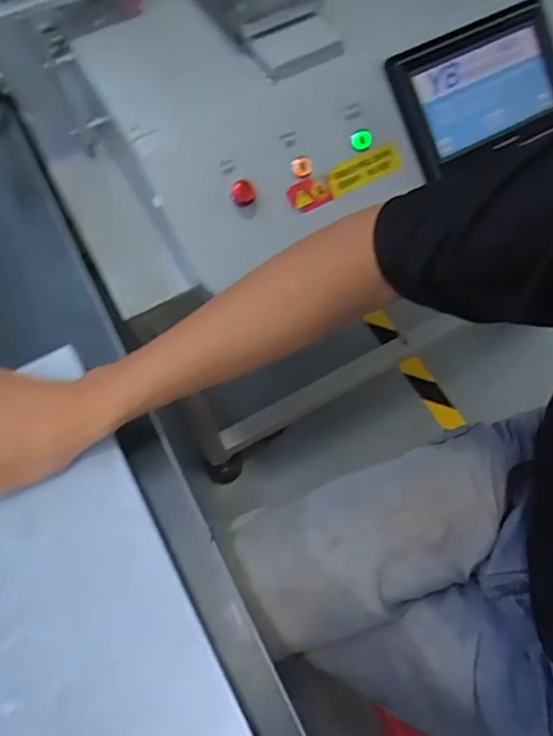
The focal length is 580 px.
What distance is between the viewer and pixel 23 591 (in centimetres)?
39.7

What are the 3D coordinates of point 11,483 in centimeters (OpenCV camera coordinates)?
(-18.7, 8.2, 41.4)

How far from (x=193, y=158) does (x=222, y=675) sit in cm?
45.4

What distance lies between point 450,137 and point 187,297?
34.0 centimetres

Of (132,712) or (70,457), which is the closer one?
(132,712)

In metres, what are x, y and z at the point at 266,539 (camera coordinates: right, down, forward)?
(-0.008, 0.152, 0.512)

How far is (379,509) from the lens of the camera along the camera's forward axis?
515mm

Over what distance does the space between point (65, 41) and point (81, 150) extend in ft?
0.49

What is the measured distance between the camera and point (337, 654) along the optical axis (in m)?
0.53

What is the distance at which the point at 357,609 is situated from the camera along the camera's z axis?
0.50 meters

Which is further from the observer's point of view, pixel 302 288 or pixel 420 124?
pixel 420 124

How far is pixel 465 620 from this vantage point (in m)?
0.52

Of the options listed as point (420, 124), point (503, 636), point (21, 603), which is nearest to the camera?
point (21, 603)

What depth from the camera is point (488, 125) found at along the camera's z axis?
0.64 m

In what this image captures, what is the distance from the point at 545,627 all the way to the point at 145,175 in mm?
574

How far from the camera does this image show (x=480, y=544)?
1.731ft

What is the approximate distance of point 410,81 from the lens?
611 millimetres

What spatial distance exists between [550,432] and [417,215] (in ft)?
0.95

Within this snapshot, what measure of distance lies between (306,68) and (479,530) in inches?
19.21

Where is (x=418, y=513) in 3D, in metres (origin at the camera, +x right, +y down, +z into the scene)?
(0.128, 0.132, 0.517)

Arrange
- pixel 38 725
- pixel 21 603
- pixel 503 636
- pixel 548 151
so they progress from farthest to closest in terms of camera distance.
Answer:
pixel 503 636, pixel 21 603, pixel 38 725, pixel 548 151

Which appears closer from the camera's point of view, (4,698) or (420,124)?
(4,698)

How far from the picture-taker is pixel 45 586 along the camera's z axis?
39.7 cm
